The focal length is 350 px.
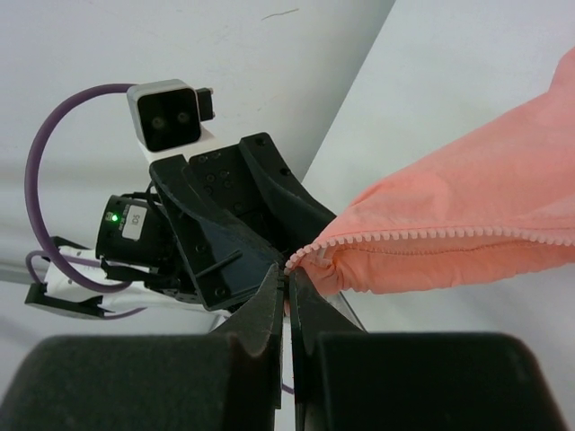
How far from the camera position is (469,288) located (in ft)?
1.223

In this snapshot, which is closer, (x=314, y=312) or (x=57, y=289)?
(x=314, y=312)

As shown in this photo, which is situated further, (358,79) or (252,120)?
(252,120)

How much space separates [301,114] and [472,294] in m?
0.546

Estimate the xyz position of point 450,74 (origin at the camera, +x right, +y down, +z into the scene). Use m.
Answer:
(0.216, -0.194, 0.476)

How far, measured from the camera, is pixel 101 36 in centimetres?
60.7

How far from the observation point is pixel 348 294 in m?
0.538

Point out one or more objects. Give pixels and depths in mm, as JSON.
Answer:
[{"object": "small white sticker", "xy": [134, 219], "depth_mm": 284}, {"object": "green light", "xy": [115, 217], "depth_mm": 279}]

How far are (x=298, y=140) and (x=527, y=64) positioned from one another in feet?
1.630

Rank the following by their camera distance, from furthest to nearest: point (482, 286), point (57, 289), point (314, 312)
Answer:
point (57, 289)
point (482, 286)
point (314, 312)

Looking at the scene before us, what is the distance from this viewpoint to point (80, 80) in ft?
2.075

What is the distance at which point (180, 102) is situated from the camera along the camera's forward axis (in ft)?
0.799

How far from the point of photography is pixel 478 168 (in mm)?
223

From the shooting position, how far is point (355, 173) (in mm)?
603

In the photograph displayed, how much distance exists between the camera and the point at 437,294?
0.403 meters

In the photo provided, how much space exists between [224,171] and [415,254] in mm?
134

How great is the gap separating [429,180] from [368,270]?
7.2cm

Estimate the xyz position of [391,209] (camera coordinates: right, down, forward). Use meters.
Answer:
(0.051, -0.004, 0.181)
